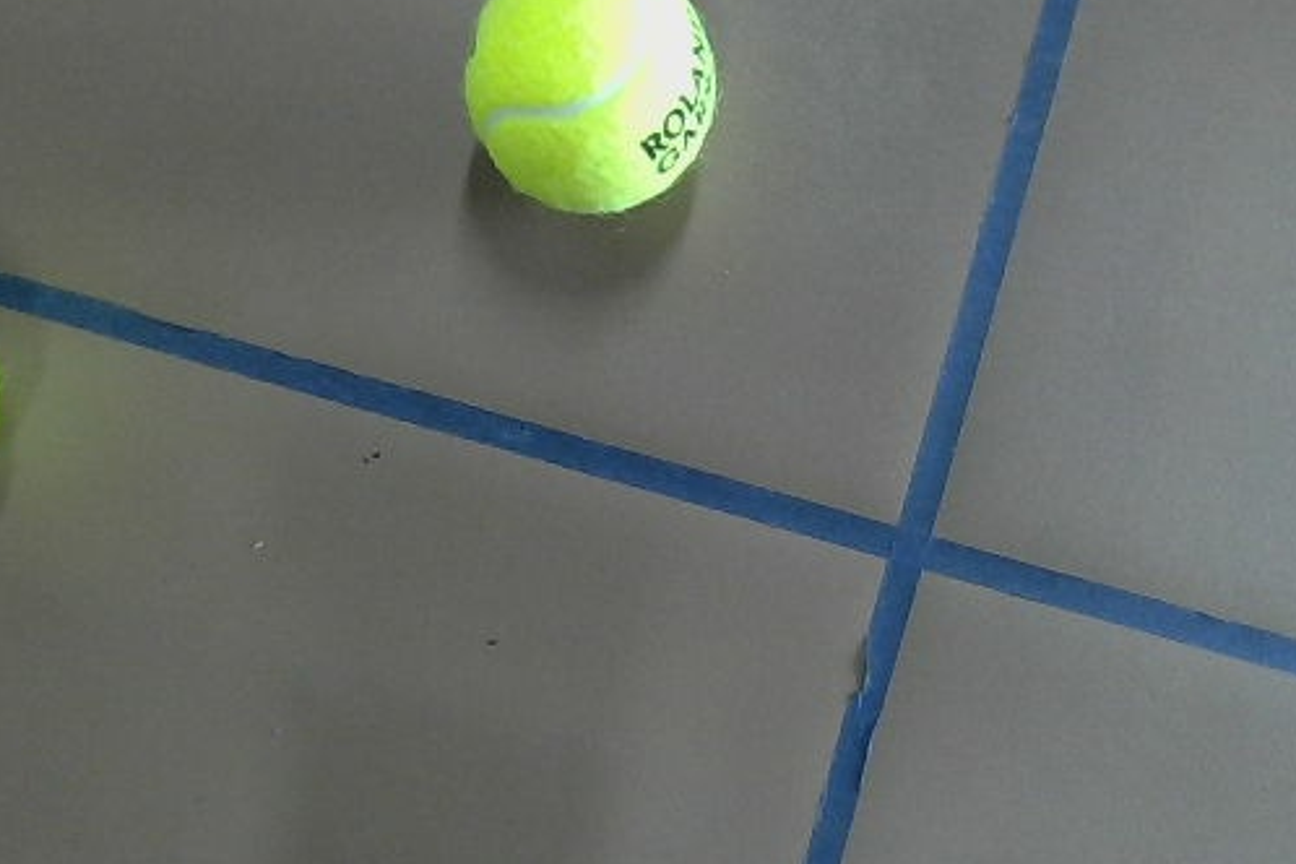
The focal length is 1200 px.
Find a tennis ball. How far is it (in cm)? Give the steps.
Location: (592, 66)
Edges: (467, 80), (714, 80)
Size in pixels = 714 − 467 = 247 px
Actual size ≈ 6.4 cm
Distance from the camera = focal length × actual size / size in pixels = 1200 × 6.4 / 247 = 31.1 cm
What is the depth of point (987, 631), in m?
0.351
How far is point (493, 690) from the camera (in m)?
0.352
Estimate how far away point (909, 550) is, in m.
0.352
